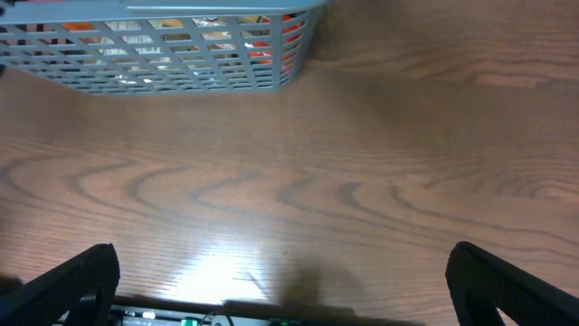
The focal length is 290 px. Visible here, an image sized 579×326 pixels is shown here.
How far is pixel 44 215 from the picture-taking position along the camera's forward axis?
456mm

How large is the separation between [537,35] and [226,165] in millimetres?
554

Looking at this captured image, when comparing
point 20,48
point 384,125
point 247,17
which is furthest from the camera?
point 384,125

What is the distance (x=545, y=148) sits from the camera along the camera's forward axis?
457mm

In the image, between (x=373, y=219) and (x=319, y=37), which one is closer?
(x=373, y=219)

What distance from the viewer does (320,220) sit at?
44.9 cm

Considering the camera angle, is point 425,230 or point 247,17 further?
point 425,230

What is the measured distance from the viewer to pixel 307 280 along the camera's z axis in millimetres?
438

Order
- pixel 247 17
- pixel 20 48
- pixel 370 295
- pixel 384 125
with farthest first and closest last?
1. pixel 384 125
2. pixel 370 295
3. pixel 20 48
4. pixel 247 17

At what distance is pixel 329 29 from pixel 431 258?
1.306 feet

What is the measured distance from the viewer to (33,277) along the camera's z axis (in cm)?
44.6

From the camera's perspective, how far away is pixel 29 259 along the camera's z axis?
448 mm

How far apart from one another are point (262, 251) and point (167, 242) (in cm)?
14.7

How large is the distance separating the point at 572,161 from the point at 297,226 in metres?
0.44

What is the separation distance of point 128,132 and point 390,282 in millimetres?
470

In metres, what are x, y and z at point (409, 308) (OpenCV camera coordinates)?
(0.181, 0.216, 0.430)

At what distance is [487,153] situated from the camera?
0.46 m

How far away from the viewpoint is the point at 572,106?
46.6cm

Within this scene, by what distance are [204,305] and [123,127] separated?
30.8 cm

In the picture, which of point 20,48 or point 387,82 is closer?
point 20,48

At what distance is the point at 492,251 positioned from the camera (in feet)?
1.44

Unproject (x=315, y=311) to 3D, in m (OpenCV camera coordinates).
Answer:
(0.042, 0.220, 0.432)

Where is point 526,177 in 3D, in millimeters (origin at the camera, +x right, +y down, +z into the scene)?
(372, 24, 452)
